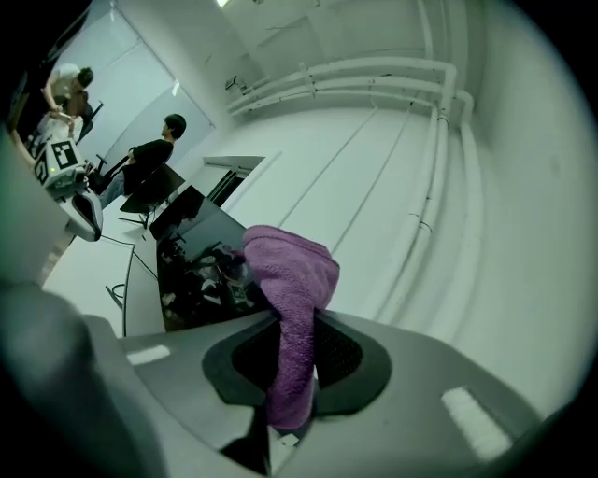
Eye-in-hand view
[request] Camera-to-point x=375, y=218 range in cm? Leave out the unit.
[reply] 53.4
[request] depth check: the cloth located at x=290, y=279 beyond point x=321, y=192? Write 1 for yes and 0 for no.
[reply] 0
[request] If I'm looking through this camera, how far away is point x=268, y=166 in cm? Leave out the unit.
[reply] 102.1
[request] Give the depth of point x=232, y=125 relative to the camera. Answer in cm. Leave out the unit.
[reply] 240.2
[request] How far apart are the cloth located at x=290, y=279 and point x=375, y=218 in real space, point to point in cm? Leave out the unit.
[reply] 55.0
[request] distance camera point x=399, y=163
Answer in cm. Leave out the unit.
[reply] 60.5
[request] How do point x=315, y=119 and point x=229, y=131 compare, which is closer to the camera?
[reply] point x=315, y=119
